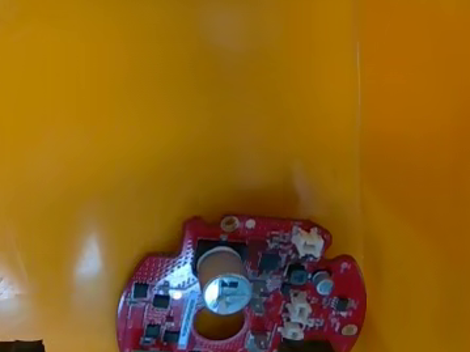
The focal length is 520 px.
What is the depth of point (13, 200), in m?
0.159
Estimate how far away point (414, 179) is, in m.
0.155
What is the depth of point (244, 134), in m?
0.167
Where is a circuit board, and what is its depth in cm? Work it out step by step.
Pixel: (289, 275)
Edges: (118, 313), (364, 309)
Apparent span = √((364 − 118)² + (313 − 309)²) = 246 px
Physical span ≈ 9.0 cm
Distance = focal length × physical span ÷ apparent span = 520 × 9.0 ÷ 246 = 19.0 cm
